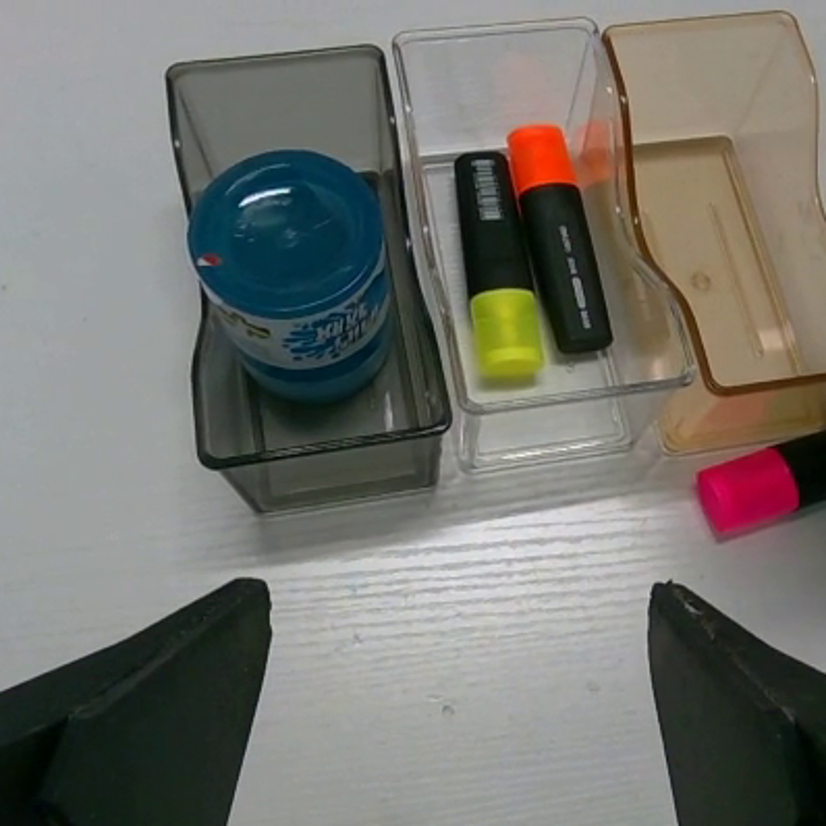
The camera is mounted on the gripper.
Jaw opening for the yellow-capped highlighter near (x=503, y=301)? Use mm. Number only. 26
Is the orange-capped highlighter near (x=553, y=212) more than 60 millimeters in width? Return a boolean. False
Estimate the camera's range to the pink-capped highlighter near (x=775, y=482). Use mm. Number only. 314
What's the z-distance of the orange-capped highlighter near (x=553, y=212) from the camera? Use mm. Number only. 341
